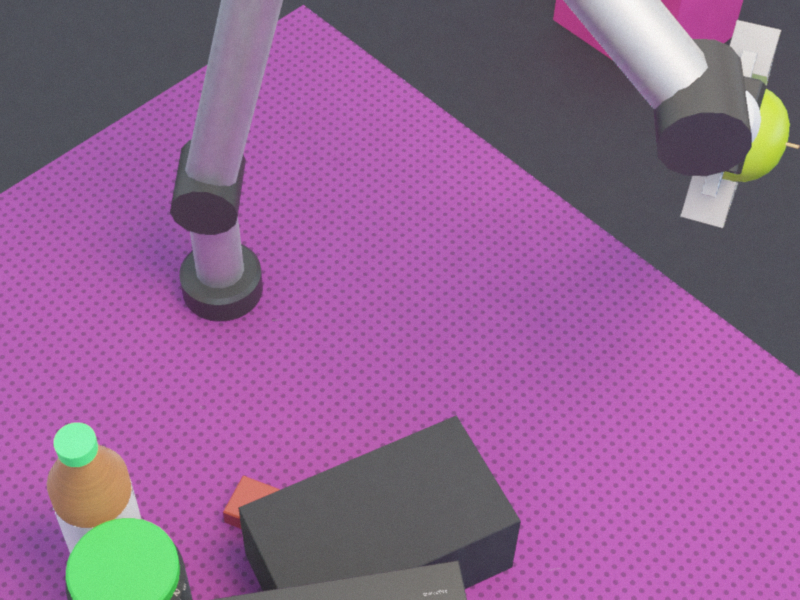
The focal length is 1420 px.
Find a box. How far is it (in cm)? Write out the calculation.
Location: (386, 515)
Opposite edges: (261, 586), (499, 485)
Size in pixels = √((499 − 261)² + (586 − 485)²) = 259 px
Actual size ≈ 20.9 cm
Distance = focal length × actual size ÷ size in pixels = 1420 × 20.9 ÷ 259 = 114.6 cm
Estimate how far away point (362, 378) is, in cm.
130.5
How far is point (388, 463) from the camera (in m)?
1.154
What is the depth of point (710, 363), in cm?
132.2
